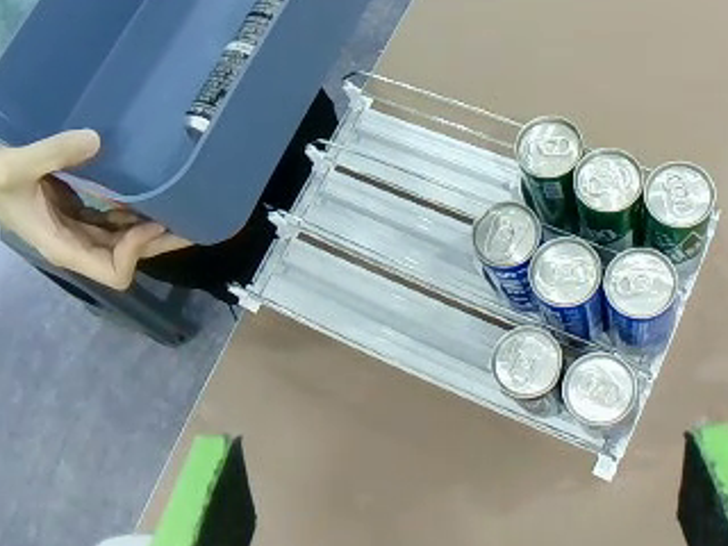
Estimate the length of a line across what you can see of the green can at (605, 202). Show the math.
Physical span: about 4.6 cm
Endpoints: (576, 202), (640, 202)
Apparent span = 640 - 576 = 64 px
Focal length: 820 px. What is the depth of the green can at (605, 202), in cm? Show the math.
Depth = focal length * physical span / apparent span = 820 * 4.6 / 64 = 58.9 cm
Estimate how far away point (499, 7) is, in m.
0.839
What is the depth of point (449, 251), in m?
0.739
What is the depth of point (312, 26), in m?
0.522
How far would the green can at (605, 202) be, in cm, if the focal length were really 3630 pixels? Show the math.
Depth = focal length * physical span / apparent span = 3630 * 4.6 / 64 = 260.9 cm
